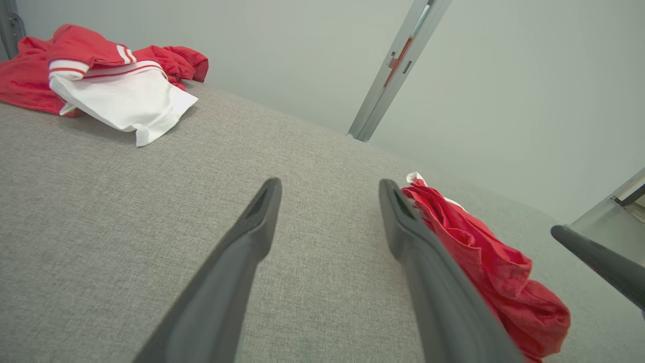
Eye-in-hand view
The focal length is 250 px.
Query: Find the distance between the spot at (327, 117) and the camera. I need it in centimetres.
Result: about 75.7 cm
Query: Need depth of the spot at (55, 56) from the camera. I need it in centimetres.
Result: about 21.3 cm
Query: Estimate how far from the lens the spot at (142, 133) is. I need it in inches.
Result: about 9.6 in
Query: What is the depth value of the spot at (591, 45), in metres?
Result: about 0.612 m
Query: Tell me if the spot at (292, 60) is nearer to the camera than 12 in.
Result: no
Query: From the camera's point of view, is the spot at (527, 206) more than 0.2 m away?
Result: yes
